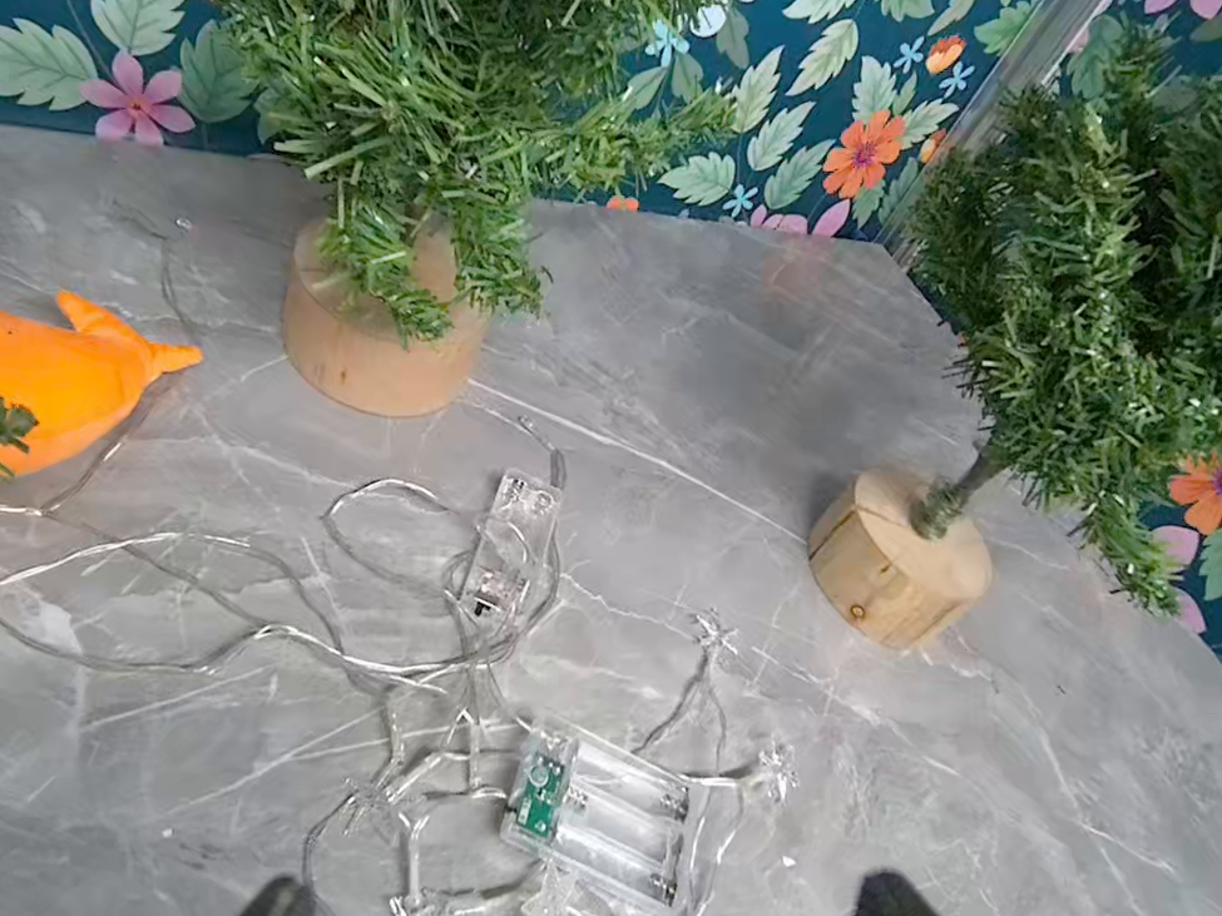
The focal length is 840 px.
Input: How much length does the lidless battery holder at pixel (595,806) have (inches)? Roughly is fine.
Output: 3
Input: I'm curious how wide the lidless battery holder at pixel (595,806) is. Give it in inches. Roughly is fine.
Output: 2
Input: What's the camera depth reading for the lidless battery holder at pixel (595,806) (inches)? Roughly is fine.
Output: 14
